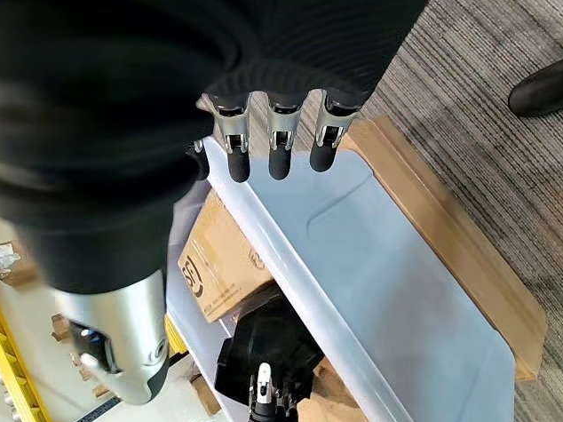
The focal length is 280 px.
- Is the distance from the camera to the surface at column 529, row 77 smaller than the distance from the camera to the surface at column 433, row 90? (Y/N)
- Y
- Is the distance from the camera to the surface at column 239, row 199 smaller than the distance from the camera to the surface at column 483, row 350? (Y/N)
- Y
- Is the distance from the camera to the surface at column 98, row 327 smaller than the distance from the camera to the surface at column 519, row 67? (Y/N)
- Y
- Please estimate how far the surface at column 433, row 90 lies from the surface at column 483, row 350. Reply in plain English.
- The surface at column 483, row 350 lies at a distance from the surface at column 433, row 90 of about 17.1 inches.
- Find the real distance, not the image one, between the surface at column 98, row 327 and the surface at column 422, row 41. Reply in plain English.
- A straight line from the surface at column 98, row 327 to the surface at column 422, row 41 would be 25.1 inches long.
